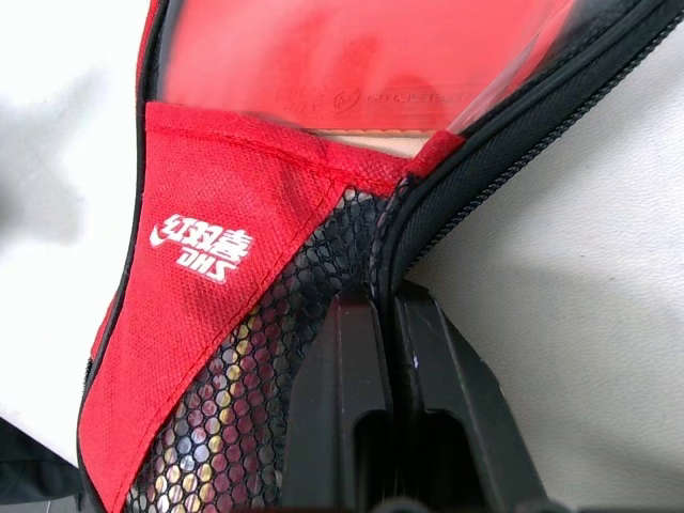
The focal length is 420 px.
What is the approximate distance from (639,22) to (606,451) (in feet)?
0.270

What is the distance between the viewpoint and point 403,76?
113mm

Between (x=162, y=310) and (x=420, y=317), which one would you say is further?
(x=162, y=310)

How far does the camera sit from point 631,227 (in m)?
0.089

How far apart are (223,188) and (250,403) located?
0.191 feet

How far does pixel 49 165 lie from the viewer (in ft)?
0.737

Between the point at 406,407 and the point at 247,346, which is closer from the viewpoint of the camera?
the point at 406,407

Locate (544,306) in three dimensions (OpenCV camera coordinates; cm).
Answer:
(4.7, 1.1, 9.5)

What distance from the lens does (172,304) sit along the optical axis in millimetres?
112

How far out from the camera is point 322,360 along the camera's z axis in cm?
6.7

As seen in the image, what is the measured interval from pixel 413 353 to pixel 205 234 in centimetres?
7.0

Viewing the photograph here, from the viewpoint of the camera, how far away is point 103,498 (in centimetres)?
10.7

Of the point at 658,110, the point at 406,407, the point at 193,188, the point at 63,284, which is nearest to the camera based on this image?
the point at 406,407

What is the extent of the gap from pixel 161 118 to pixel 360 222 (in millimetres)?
84

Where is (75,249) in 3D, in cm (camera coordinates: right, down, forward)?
(-12.6, -0.3, 20.0)

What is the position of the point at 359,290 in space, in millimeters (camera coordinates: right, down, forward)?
(4, 7, 82)

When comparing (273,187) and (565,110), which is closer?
(565,110)

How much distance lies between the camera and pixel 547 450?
0.092 m

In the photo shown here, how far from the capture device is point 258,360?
9.7cm

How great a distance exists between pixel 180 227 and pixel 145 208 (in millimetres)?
21

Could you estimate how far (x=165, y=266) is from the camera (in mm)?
118

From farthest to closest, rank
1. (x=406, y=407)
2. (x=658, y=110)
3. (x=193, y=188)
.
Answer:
(x=193, y=188), (x=658, y=110), (x=406, y=407)

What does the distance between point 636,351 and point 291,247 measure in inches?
3.07
